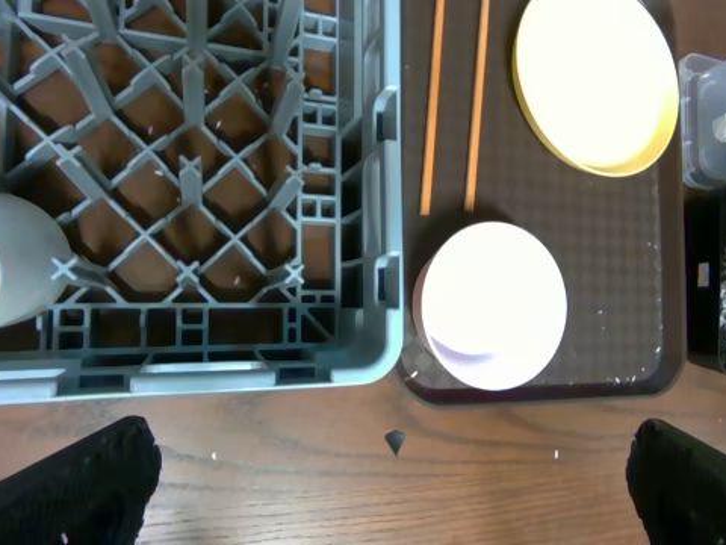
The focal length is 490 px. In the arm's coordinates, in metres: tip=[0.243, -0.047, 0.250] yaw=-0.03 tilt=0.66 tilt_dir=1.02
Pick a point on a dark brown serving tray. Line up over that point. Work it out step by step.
Dark brown serving tray: pixel (605, 220)
Spot straight below the gripper: (266, 371)
Offset right in the picture ≈ 0.312 m
Offset up in the picture ≈ 0.122 m
Picture right, in the arm's axes = (cos(yaw), sin(yaw)) = (cos(-0.03), sin(-0.03)) = (1.000, -0.030)
Picture up, in the arm's axes = (-sin(yaw), cos(yaw)) = (0.030, 1.000)
Move = offset right × picture right + offset up × picture up = 0.312 × (1.000, -0.030) + 0.122 × (0.030, 1.000) = (0.316, 0.113) m
Target = tip + move = (0.243, -0.047) + (0.316, 0.113) = (0.559, 0.066) m
Distance to move = √(0.316² + 0.113²) = 0.336 m
Lined up to begin with (within 0.02 m)? 0.336 ≥ 0.02, so no
